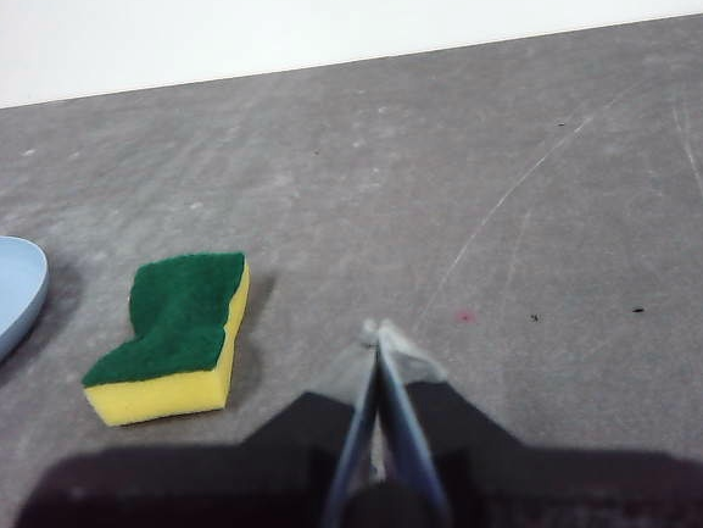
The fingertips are 12.0 cm off the table.
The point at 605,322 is 0.0 cm above the table.
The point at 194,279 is 3.6 cm above the table.
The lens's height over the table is 21.4 cm.
